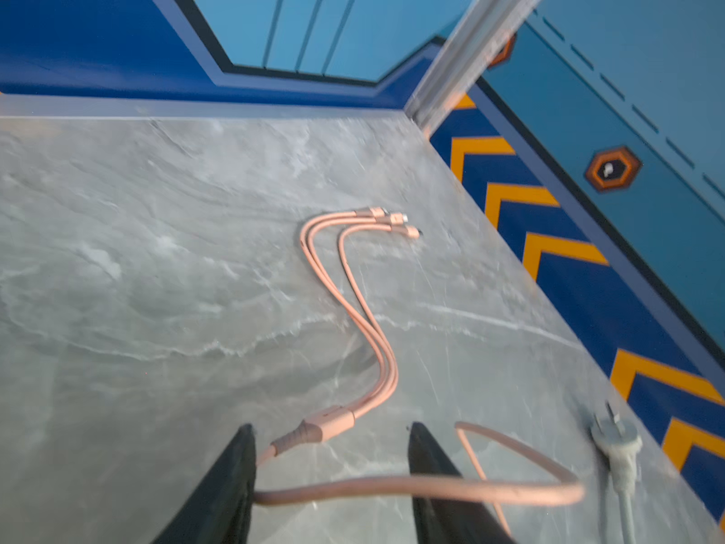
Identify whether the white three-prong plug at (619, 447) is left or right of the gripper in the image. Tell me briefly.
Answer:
Right, as far as I can tell.
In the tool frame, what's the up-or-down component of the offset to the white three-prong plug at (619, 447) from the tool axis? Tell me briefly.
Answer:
14.6 centimetres down in the tool frame.
